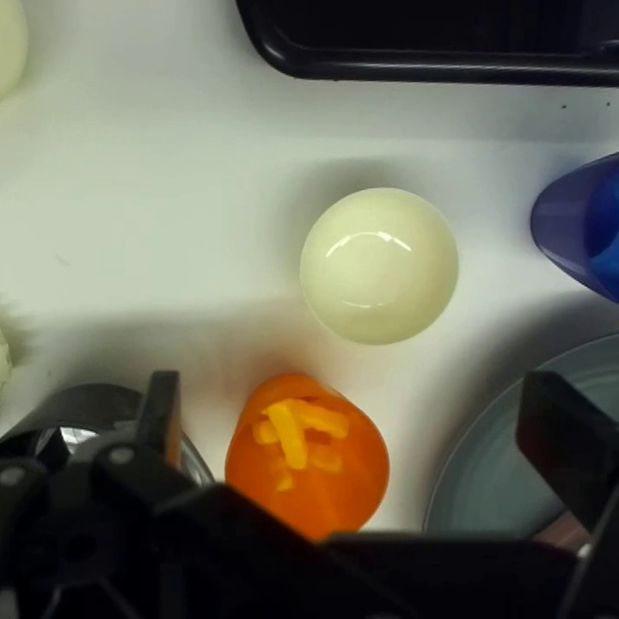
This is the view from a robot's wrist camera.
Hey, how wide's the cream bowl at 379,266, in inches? Something like 3.1 in.
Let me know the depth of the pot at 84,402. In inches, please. Close to 12.6 in.
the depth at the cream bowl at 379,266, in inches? About 13.4 in.
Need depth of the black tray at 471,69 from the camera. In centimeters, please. Close to 30.5 cm.
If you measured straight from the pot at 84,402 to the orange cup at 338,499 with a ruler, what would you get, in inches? About 5.3 in, straight-line.
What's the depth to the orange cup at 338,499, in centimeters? Close to 30.3 cm.
